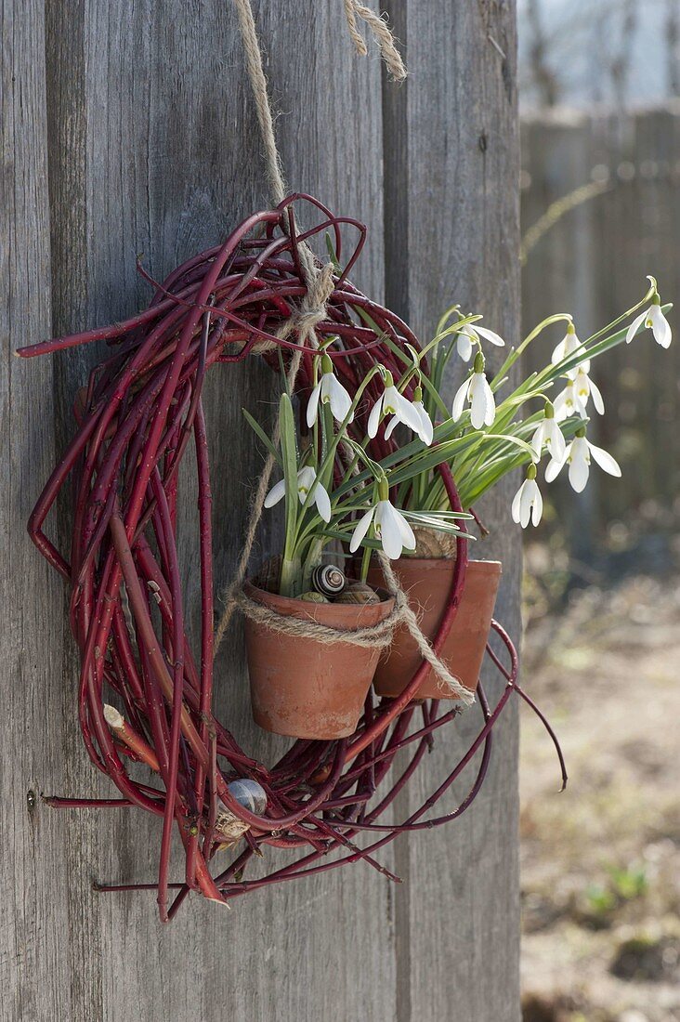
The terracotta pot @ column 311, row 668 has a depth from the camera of 68.4 cm.
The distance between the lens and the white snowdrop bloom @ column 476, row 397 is 68.2 cm.
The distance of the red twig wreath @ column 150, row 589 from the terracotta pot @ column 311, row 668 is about 8.5 cm.
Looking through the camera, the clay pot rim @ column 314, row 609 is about 67.4 cm away.
